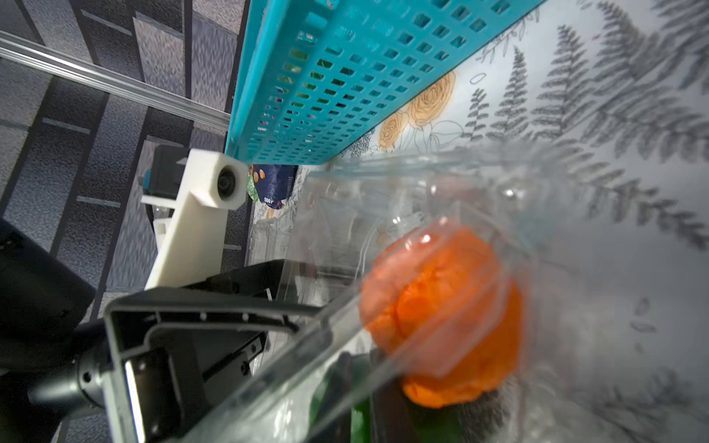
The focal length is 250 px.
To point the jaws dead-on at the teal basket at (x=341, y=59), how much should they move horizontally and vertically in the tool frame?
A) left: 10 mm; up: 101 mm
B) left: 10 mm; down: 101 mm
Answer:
A
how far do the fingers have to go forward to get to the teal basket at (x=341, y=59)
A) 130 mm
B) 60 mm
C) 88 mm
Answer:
C
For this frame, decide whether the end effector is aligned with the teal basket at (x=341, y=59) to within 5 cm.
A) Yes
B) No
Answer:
B
